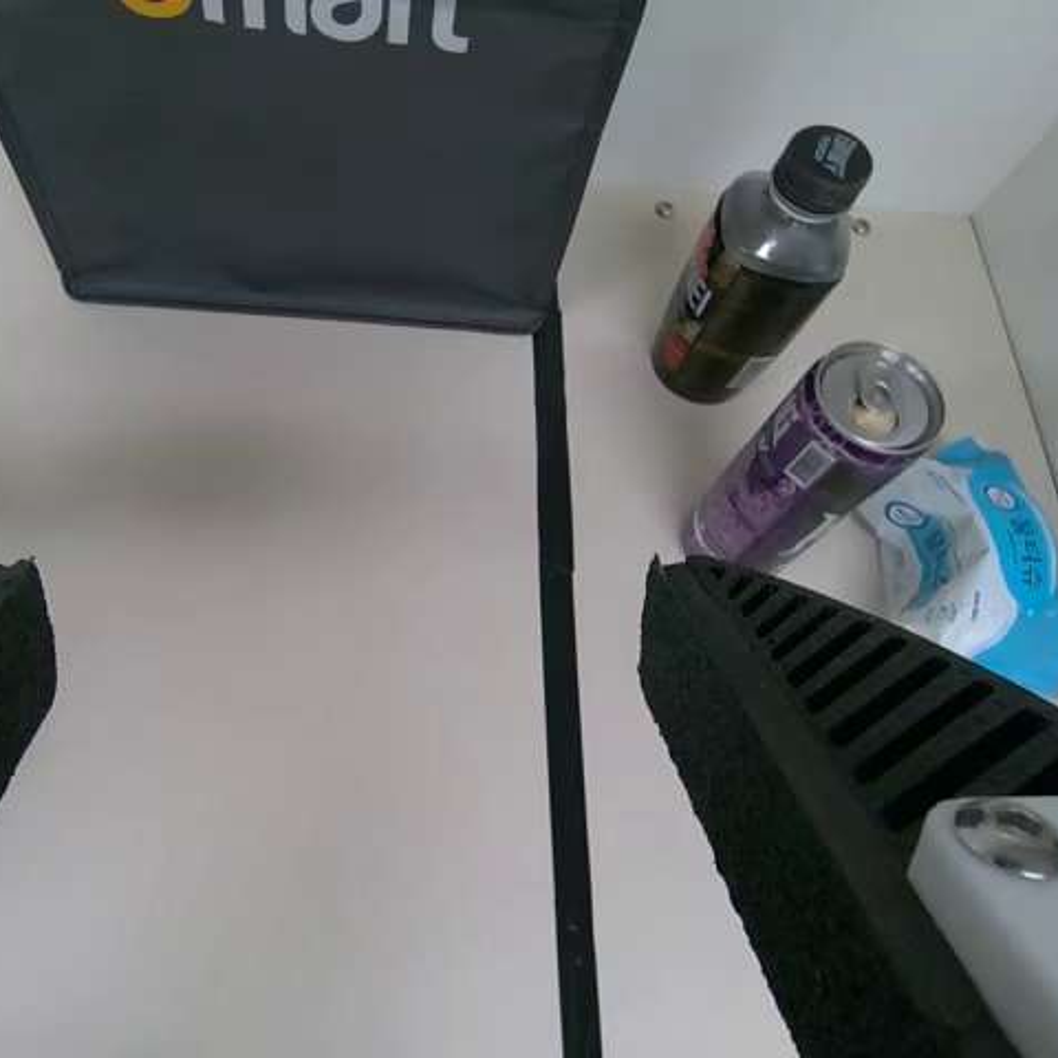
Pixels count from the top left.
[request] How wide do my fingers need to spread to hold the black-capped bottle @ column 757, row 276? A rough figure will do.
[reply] 72 mm
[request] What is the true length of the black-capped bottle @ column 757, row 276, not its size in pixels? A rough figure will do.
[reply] 167 mm
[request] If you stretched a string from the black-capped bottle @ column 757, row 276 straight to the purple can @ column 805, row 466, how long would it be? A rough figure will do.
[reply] 115 mm
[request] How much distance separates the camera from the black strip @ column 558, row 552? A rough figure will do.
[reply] 481 mm
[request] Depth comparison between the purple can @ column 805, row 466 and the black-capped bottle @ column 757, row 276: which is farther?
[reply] the black-capped bottle
